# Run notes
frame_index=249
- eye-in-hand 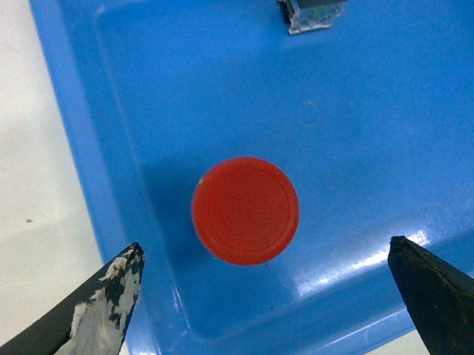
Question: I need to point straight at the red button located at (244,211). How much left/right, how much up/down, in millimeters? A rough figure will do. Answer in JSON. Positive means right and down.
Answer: {"right_mm": -8, "down_mm": -9}

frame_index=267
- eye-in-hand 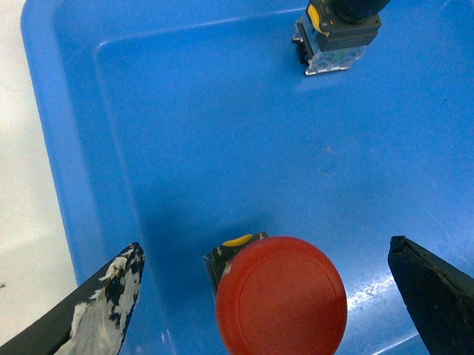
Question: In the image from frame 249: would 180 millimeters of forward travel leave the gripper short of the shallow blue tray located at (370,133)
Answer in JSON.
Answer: {"answer": false}

